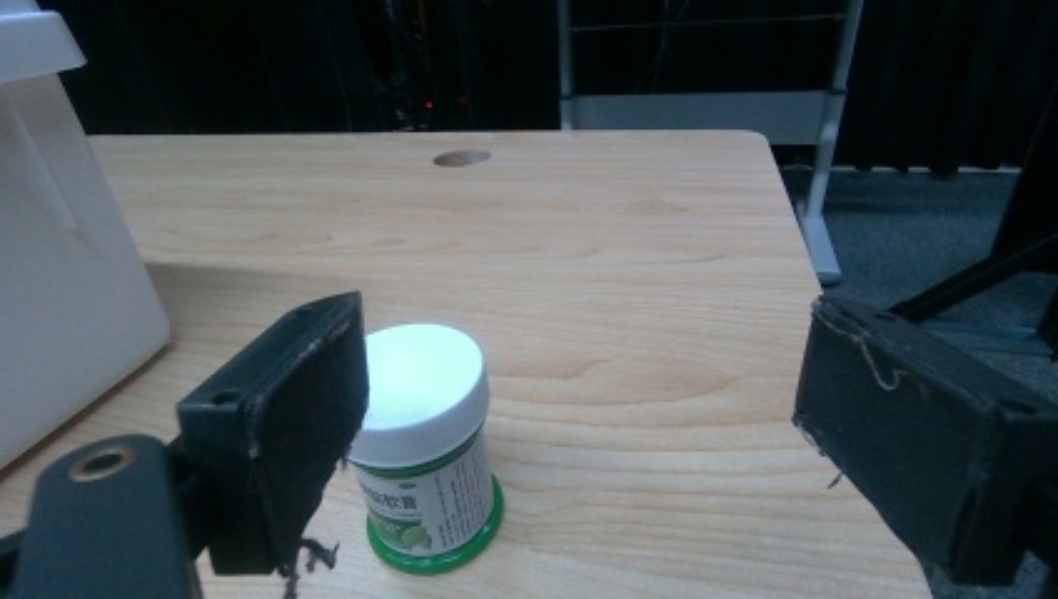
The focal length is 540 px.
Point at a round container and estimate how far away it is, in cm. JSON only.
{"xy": [417, 452], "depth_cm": 12.1}
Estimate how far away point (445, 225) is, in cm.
34.2
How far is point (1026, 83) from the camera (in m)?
1.769
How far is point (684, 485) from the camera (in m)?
0.162
